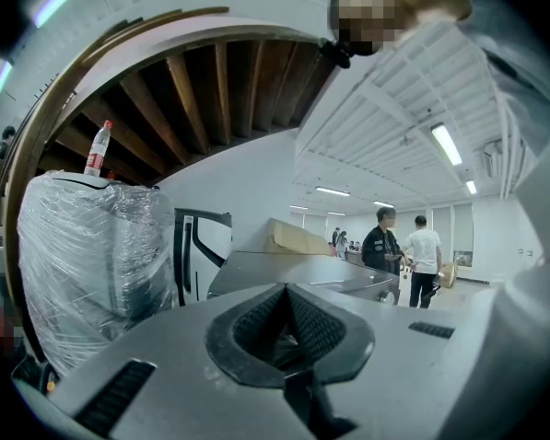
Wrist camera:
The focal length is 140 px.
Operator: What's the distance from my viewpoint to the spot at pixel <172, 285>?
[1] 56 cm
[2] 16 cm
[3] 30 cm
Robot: 1
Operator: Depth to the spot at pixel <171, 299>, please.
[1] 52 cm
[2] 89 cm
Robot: 1
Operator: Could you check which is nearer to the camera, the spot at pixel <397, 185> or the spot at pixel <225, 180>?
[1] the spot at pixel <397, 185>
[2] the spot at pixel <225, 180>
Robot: 2
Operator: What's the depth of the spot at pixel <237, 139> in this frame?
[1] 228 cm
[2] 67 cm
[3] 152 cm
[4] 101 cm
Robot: 3
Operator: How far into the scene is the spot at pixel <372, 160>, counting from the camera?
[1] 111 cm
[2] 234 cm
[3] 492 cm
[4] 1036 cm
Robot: 2
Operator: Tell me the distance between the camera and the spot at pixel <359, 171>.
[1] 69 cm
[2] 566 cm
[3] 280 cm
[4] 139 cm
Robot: 3
